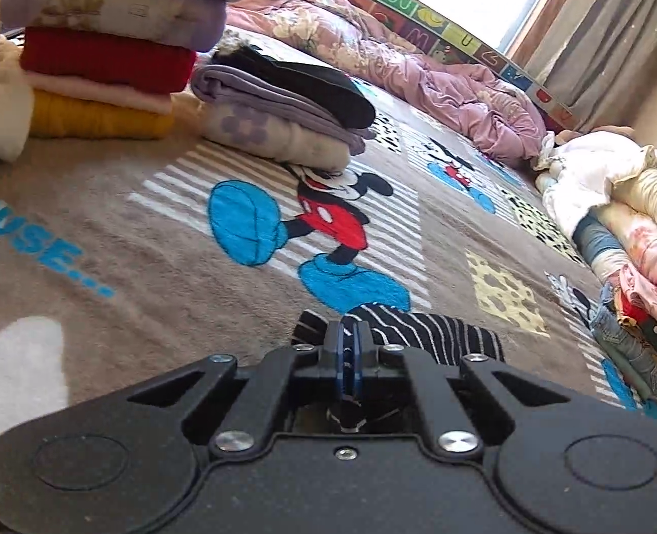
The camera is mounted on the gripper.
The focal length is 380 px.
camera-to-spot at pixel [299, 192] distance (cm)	43.4
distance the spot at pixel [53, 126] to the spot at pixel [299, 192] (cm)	28.8
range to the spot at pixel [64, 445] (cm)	5.4
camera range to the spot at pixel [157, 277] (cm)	24.8
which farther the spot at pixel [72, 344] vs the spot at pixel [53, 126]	spot at pixel [53, 126]
